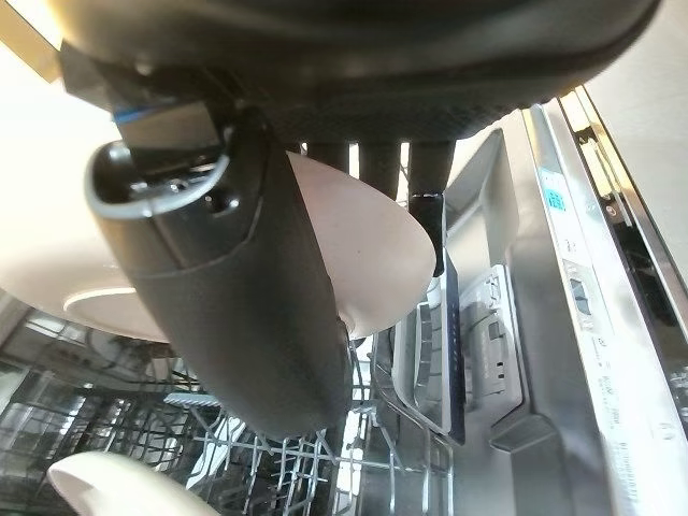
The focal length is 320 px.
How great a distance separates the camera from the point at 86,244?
3.92 inches

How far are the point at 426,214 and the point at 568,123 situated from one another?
11.86 inches

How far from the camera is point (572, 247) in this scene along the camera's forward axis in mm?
240

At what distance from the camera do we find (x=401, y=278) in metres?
0.115

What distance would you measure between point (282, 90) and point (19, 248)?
10.8 centimetres

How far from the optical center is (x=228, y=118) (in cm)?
4.8

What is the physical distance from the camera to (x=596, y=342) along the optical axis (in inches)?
7.75

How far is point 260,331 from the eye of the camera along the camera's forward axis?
0.065 metres

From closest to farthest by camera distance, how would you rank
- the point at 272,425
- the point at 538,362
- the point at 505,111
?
the point at 505,111 < the point at 272,425 < the point at 538,362

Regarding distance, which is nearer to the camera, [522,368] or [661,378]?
[661,378]

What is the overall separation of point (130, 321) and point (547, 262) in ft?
0.895

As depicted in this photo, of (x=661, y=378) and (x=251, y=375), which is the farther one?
(x=661, y=378)

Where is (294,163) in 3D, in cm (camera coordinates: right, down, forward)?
(-1.1, -2.6, 8.0)

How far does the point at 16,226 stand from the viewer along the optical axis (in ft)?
0.326

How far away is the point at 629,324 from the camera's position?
0.197 m

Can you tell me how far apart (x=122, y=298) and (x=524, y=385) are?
25.3 centimetres

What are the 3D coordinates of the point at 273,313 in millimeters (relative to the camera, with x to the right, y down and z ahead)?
(-13, 9, 64)

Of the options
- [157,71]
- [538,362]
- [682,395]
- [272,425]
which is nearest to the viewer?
[157,71]

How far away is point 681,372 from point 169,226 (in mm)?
253

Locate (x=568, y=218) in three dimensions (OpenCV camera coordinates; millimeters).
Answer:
(178, -39, 256)

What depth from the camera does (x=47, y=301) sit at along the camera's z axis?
0.386 ft

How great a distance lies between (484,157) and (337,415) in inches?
16.09

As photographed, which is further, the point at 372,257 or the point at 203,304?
the point at 372,257
